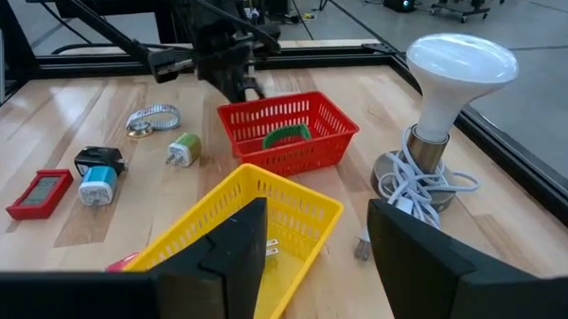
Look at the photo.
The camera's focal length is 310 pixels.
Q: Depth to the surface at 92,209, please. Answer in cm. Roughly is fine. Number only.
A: 34
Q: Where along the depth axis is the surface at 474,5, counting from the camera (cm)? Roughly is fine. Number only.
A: 424
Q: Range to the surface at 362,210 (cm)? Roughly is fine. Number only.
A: 35
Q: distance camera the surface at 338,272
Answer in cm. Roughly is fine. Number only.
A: 29
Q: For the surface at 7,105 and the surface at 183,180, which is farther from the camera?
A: surface at 7,105
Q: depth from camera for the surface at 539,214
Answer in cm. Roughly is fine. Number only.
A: 35
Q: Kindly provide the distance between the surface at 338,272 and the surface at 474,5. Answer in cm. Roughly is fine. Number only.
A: 526
